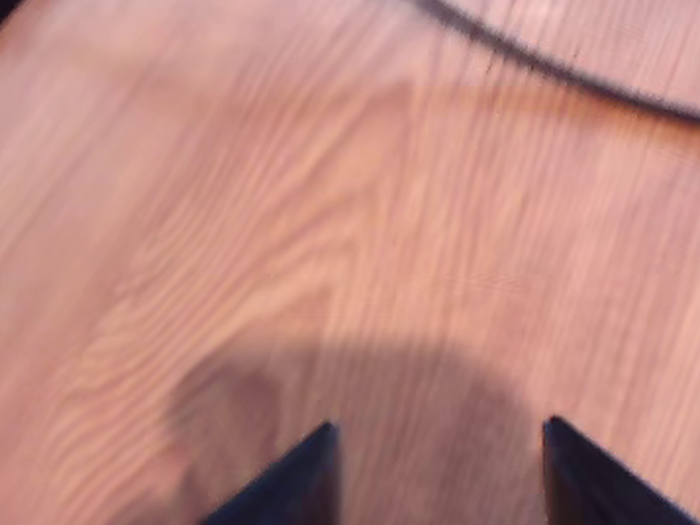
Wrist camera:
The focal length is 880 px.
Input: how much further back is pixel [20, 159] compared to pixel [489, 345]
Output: roughly 6.4 centimeters
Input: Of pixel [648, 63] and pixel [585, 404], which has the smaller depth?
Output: pixel [585, 404]
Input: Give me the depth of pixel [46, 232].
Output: roughly 29.2 centimeters
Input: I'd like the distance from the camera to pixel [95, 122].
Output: roughly 30.5 centimeters
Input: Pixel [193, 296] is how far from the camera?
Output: roughly 27.0 centimeters
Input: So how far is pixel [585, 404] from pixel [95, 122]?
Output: roughly 18.6 centimeters
